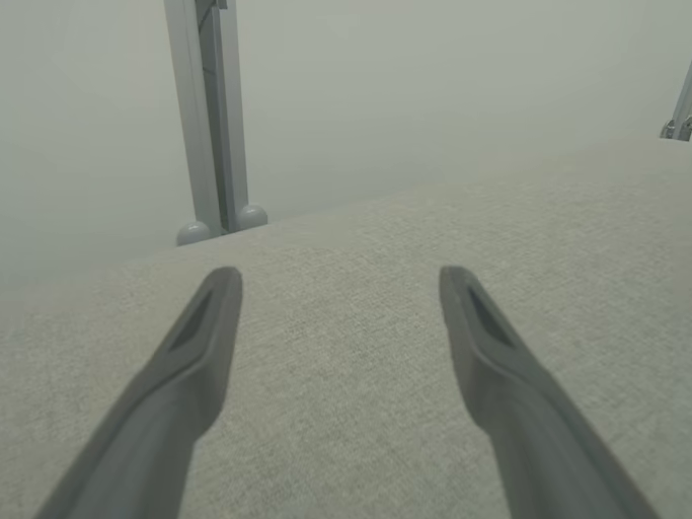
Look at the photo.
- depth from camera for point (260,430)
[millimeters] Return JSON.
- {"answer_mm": 168}
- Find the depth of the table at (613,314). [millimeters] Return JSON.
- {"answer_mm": 226}
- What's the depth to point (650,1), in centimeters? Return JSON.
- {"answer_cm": 80.3}
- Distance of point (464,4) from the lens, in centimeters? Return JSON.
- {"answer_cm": 63.7}
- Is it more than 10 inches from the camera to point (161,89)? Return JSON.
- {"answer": true}
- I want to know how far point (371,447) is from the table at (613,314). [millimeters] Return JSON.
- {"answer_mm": 135}
